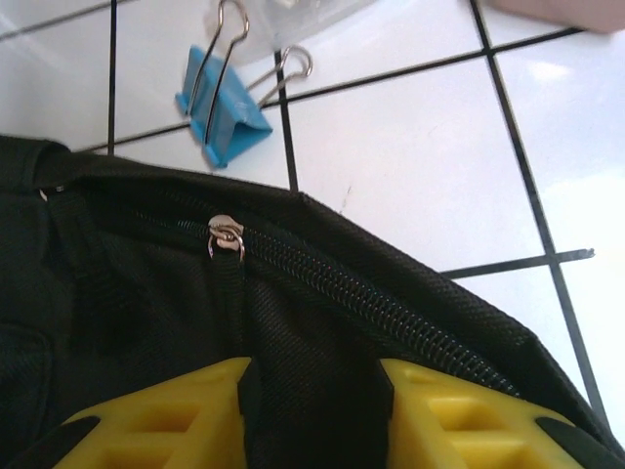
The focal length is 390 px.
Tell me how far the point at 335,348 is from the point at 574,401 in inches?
2.20

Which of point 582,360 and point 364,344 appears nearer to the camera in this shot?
point 364,344

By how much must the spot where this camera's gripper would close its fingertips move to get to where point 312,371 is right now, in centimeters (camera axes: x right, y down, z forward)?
(-0.1, 0.4, 1.5)

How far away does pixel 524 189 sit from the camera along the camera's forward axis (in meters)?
0.161

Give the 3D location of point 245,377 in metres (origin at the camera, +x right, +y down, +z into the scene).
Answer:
(-0.015, 0.032, 0.087)

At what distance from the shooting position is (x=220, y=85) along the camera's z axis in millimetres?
175

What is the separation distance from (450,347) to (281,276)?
0.153ft

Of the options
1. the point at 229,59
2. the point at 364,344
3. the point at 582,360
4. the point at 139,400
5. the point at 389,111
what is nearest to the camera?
the point at 139,400

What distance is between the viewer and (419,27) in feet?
0.623

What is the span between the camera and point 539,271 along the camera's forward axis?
152 millimetres

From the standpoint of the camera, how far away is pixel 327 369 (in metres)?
0.108

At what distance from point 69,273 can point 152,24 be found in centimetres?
17.9

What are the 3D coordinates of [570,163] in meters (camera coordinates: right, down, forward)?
(0.108, -0.030, 0.159)

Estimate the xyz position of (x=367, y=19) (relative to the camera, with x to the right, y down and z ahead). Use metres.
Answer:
(0.029, -0.112, 0.198)

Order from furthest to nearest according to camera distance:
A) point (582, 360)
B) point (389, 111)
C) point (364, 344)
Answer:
point (389, 111)
point (582, 360)
point (364, 344)

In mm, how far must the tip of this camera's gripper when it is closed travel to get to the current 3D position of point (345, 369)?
16

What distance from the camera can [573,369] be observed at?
0.141m

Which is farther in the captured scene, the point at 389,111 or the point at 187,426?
the point at 389,111

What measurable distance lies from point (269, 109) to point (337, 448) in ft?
0.511

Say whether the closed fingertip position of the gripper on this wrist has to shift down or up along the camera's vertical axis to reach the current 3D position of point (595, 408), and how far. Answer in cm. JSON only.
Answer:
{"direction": "down", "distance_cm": 2.8}

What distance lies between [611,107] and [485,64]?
0.055 meters

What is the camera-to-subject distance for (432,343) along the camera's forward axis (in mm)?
92

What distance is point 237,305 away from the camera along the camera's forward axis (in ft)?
0.369

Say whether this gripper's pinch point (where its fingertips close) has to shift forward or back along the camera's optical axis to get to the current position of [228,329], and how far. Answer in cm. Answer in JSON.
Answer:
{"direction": "forward", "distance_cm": 2.0}

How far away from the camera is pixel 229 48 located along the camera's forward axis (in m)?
0.210

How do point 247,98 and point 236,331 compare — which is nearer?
point 236,331

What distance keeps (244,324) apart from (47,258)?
0.063 meters
